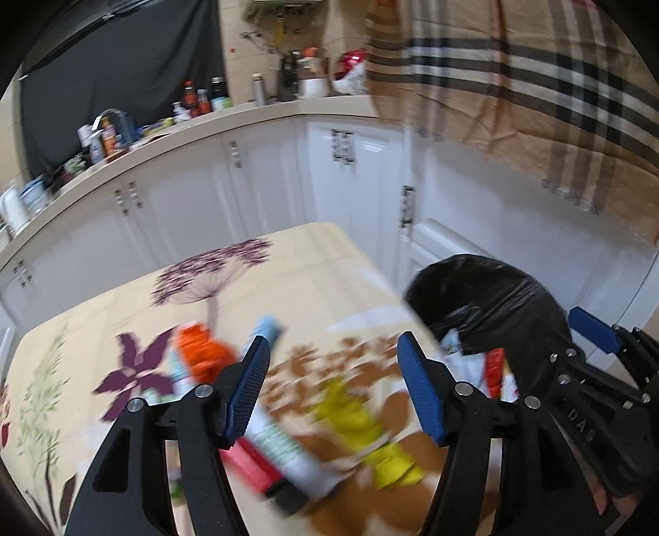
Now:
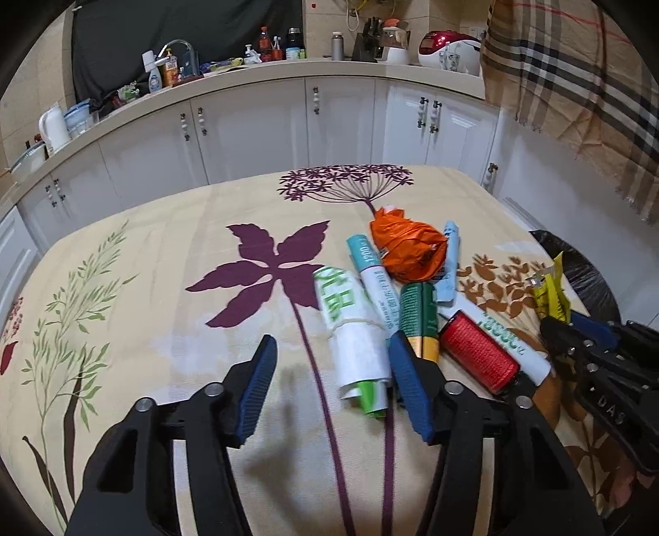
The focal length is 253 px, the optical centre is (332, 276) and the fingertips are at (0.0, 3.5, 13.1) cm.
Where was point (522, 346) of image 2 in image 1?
[301, 457]
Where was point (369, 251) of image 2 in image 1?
[181, 364]
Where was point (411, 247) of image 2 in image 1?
[195, 365]
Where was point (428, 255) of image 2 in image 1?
[211, 371]
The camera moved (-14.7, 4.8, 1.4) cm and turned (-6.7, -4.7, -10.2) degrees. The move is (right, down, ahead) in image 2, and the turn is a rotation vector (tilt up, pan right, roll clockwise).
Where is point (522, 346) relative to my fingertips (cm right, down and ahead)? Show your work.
Same point in image 1: (301, 457)
Lens distortion: too large to triangulate
Estimated depth ≈ 12.2 cm
Right of the camera ≈ 12.0 cm
Down from the camera ≈ 4.4 cm
From the fingertips = (right, down, depth) - fingertips = (12.0, 4.4, 12.2) - (0.0, 3.5, 13.1) = (12.0, 0.9, -0.9) cm
Between the fingers? no
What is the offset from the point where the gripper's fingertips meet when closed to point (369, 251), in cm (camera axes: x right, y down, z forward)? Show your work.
Same point in image 1: (181, 364)
Lens distortion: too large to triangulate
Estimated depth ≈ 17.9 cm
Right of the camera = (x - centre x) · depth / focal length = (369 - 332) · 17.9 / 253 = 2.6 cm
Down from the camera = (y - centre y) · depth / focal length = (251 - 276) · 17.9 / 253 = -1.8 cm
From the fingertips = (right, down, depth) - fingertips = (2.6, -1.8, 17.9) - (0.0, 3.5, 13.1) = (2.6, -5.3, 4.8) cm
Between the fingers? no
